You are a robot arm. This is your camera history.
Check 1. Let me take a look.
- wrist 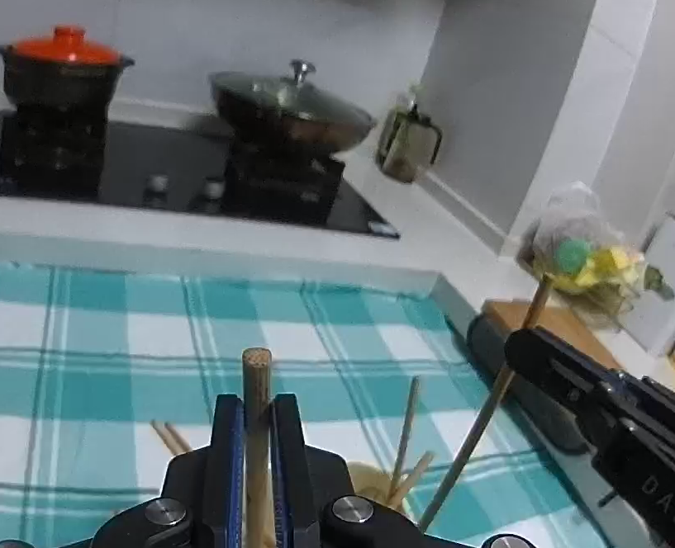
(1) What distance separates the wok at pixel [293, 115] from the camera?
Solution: Approximately 0.784 metres.
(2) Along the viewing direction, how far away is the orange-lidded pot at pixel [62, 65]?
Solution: It's about 0.647 metres away.
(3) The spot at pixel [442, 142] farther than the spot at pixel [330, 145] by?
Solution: The spot at pixel [442, 142] is farther by 0.324 metres.
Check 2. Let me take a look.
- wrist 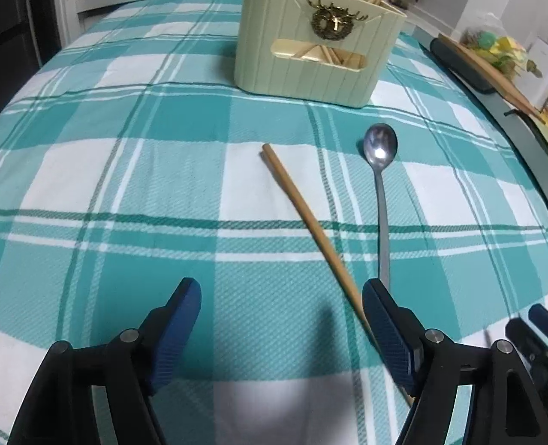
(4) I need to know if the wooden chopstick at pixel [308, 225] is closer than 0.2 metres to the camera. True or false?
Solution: True
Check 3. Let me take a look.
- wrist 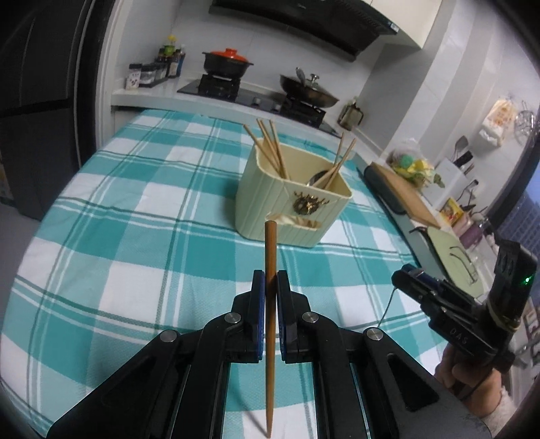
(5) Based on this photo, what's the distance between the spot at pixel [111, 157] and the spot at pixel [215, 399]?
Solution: Straight line: 0.499 metres.
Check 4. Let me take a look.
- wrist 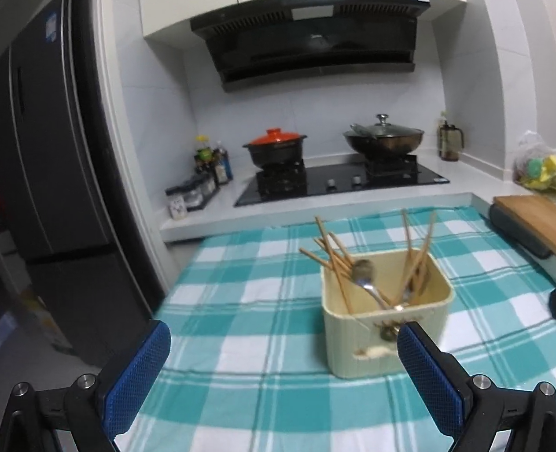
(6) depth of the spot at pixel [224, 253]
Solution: I'd estimate 0.730 metres.
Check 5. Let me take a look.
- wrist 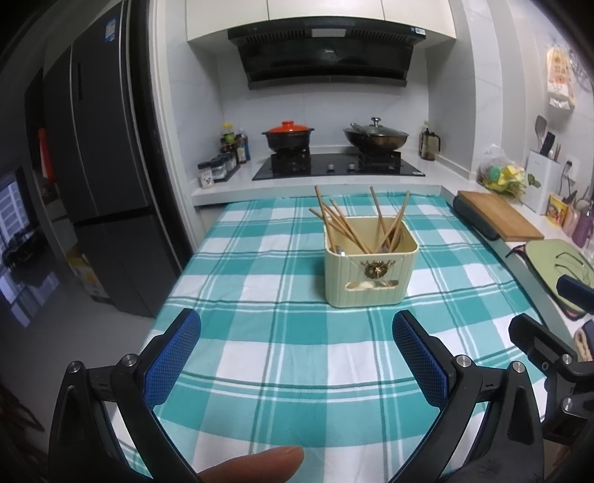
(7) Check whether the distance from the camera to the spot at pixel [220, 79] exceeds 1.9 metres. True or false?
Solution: False
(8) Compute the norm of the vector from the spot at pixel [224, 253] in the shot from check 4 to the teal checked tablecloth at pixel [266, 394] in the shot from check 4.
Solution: Somewhere around 0.458 metres.
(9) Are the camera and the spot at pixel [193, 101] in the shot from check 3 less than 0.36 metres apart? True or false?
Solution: False
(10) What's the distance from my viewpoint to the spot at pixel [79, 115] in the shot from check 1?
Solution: Approximately 0.746 metres.
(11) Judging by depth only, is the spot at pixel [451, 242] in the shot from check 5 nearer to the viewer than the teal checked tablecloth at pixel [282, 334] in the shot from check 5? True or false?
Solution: False
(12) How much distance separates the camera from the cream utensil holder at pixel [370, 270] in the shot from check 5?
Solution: Roughly 0.356 metres.
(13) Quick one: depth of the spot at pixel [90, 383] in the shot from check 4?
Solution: About 0.059 metres.
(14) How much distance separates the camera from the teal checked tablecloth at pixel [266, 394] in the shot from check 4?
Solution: About 0.319 metres.
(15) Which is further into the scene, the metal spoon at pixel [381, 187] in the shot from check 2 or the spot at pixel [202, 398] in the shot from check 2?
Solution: The metal spoon at pixel [381, 187] in the shot from check 2 is the more distant one.
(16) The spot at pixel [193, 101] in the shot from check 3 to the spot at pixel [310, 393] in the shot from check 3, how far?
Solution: Somewhere around 0.811 metres.
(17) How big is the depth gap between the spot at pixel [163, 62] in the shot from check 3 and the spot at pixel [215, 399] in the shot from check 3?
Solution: 0.678 metres behind.
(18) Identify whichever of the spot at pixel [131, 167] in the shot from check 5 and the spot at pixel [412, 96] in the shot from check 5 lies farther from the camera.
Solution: The spot at pixel [412, 96] in the shot from check 5.
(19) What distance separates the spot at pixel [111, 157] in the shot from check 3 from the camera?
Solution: It's 0.351 metres away.
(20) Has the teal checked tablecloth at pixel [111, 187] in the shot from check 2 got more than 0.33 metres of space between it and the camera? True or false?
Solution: False
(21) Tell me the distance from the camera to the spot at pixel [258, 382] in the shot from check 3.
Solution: Roughly 0.187 metres from the viewpoint.
